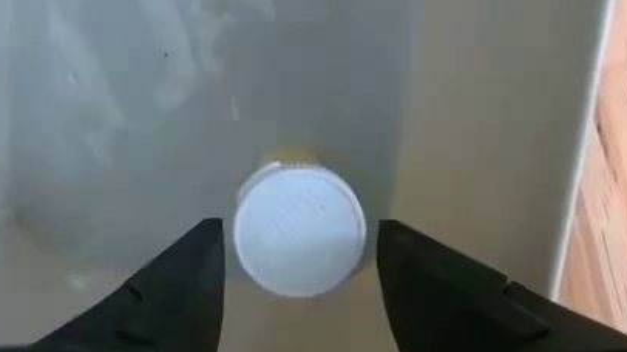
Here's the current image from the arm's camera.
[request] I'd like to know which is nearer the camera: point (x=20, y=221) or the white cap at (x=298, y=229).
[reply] The white cap at (x=298, y=229)
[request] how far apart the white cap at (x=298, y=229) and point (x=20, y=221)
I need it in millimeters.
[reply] Roughly 109 mm
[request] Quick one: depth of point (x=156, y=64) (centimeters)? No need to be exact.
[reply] Roughly 15 cm
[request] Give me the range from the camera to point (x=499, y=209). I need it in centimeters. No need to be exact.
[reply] Roughly 17 cm
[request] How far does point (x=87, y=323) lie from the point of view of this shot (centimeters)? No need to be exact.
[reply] Roughly 6 cm
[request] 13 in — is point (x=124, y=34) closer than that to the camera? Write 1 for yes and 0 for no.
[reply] 1
